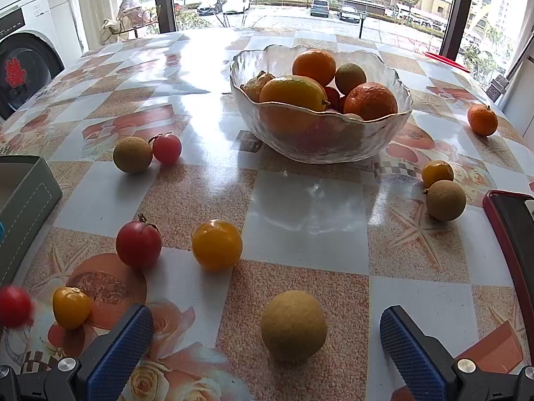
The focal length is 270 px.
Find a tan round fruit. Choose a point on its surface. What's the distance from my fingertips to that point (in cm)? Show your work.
Where the fingertips would meet: pixel (264, 300), depth: about 13.1 cm
Tan round fruit: pixel (294, 325), depth: about 8.9 cm
Ahead = object depth - fingertip depth = 8.9 - 13.1 = -4.2 cm
Right of the fingertips: about 1.0 cm
Down from the fingertips: about -0.2 cm
Distance = sqrt(ahead^2 + right^2 + down^2) = sqrt((-4.2)^2 + 1.0^2 + (-0.2)^2) = 4.3 cm
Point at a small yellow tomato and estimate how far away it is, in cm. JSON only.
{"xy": [71, 307], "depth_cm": 9.9}
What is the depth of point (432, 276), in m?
0.125
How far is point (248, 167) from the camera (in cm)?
17.1
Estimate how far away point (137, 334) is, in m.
0.093
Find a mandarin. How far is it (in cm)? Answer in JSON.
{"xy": [482, 119], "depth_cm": 19.9}
